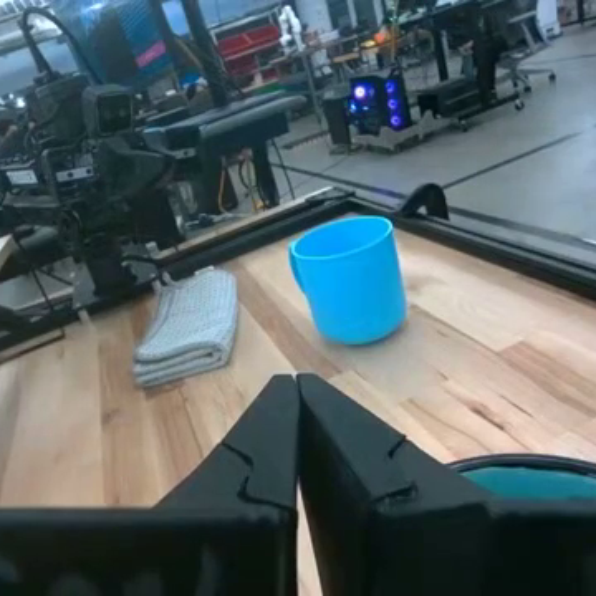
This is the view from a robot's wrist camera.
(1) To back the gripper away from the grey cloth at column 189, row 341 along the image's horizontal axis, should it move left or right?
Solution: Right.
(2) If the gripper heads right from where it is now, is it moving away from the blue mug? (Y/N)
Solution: N.
